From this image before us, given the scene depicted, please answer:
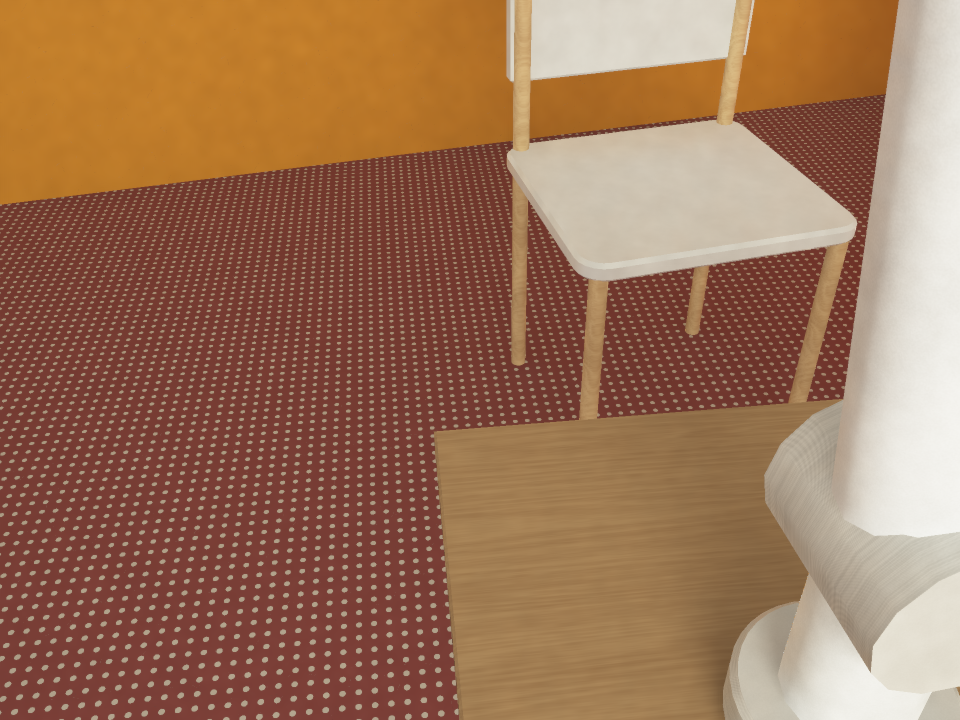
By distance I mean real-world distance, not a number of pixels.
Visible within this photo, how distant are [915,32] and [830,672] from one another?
0.32m

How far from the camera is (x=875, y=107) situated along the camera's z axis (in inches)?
111.51

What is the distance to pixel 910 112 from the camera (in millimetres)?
286

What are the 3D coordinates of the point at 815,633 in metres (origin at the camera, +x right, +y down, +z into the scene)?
(0.170, 0.139, 0.460)

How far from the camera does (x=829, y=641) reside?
451 mm

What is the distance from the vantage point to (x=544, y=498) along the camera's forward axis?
26.62 inches

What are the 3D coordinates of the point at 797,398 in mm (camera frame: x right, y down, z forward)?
(533, 65, 1521)

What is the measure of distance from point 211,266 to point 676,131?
44.66 inches

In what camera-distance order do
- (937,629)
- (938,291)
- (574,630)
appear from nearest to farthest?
(938,291) → (937,629) → (574,630)

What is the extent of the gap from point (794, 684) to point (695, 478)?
8.57 inches

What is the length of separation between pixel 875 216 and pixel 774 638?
0.30m

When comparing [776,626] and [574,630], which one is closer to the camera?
[776,626]

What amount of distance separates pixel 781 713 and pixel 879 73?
2.83 meters

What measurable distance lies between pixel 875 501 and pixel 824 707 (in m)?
0.15

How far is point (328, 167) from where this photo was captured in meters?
2.55

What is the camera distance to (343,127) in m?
2.52

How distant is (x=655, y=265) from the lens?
1264 millimetres

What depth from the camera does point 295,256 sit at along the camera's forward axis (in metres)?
2.17

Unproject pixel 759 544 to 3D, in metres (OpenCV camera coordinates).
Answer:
(0.197, 0.130, 0.638)

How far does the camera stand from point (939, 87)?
10.76 inches

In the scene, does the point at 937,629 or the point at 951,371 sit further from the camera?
the point at 937,629

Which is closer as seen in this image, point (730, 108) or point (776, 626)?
point (776, 626)

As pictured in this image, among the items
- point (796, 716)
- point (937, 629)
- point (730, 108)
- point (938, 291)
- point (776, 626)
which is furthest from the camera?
point (730, 108)
